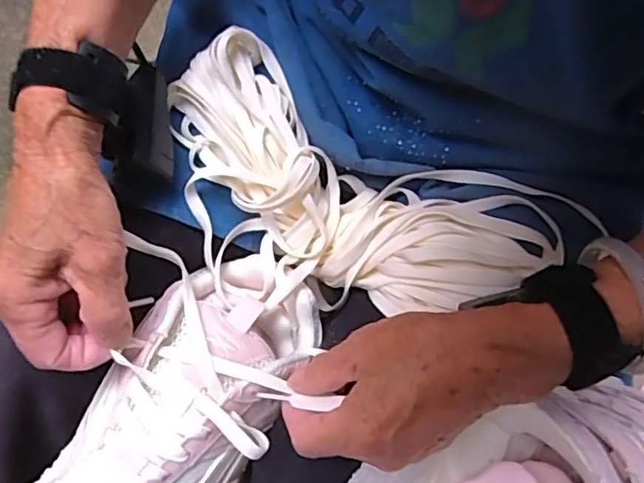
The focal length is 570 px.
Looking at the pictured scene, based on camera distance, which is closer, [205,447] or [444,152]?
[205,447]

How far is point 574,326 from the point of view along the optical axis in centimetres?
25.7

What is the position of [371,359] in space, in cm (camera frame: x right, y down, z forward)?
(2.4, 5.7, 27.8)

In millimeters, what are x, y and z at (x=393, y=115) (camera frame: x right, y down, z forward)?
(48, -85, 387)

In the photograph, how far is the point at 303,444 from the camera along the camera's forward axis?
11.67 inches

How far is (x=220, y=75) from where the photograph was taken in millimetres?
369

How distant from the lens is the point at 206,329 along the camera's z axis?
335mm

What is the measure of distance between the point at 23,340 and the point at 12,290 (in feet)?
0.09

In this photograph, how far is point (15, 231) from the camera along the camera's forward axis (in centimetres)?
27.3

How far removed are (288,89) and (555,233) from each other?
0.640 ft

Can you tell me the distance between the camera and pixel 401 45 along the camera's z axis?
12.11 inches

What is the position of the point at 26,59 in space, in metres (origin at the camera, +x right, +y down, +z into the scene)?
(-0.145, -0.089, 0.282)

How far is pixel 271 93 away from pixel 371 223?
108 mm

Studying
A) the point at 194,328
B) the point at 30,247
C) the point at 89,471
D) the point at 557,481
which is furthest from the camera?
the point at 557,481

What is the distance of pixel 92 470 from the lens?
30.2 cm

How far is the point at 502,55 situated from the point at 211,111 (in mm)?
184

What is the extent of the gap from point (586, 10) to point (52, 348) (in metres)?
0.30

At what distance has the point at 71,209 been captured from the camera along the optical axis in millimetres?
273

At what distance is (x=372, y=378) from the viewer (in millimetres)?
274

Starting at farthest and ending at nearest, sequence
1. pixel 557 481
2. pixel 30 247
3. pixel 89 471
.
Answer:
1. pixel 557 481
2. pixel 89 471
3. pixel 30 247

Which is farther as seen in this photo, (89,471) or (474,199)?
(474,199)

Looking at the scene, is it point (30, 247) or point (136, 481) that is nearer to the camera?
point (30, 247)

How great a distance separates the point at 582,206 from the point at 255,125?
0.22 meters
